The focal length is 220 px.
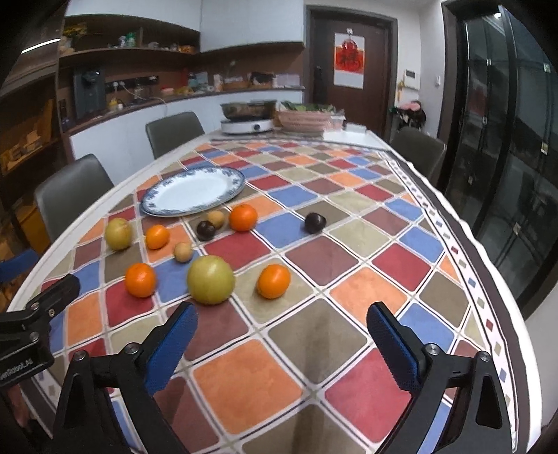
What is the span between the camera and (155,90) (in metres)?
1.272

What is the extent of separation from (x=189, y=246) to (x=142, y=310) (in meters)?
0.096

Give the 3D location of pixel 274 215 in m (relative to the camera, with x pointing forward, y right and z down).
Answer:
(0.328, -0.011, -0.038)

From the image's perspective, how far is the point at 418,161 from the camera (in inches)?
24.40

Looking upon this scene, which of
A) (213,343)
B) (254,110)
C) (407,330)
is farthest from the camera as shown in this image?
(254,110)

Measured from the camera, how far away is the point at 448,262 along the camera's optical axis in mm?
245

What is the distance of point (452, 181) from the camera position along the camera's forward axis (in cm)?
141.4

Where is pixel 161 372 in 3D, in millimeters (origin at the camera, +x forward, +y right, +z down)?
(64, -48, 52)

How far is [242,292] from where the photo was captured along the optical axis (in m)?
0.214

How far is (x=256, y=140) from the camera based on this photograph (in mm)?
736

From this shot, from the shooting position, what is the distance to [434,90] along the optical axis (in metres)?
1.231

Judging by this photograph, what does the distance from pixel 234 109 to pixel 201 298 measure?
852 mm

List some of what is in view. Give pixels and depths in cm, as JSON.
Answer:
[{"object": "empty blue-rimmed white plate", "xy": [193, 190], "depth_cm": 40.2}, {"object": "orange", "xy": [273, 281], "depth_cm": 19.8}]

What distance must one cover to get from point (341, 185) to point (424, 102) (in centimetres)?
209.6

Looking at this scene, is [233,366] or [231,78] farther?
[231,78]

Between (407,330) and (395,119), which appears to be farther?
(395,119)

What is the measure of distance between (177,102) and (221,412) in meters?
1.770

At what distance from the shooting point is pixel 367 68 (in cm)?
165.0
